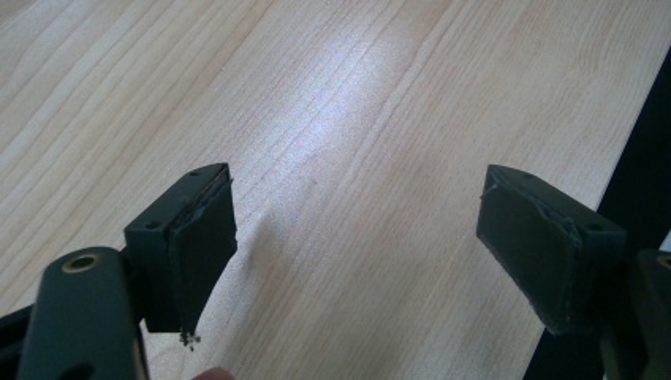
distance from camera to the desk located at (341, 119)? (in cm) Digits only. 13.5
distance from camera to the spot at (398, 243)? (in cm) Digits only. 12.2
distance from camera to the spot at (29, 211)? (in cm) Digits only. 12.3
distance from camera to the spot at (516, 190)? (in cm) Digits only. 8.6
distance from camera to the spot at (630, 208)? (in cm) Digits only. 12.7
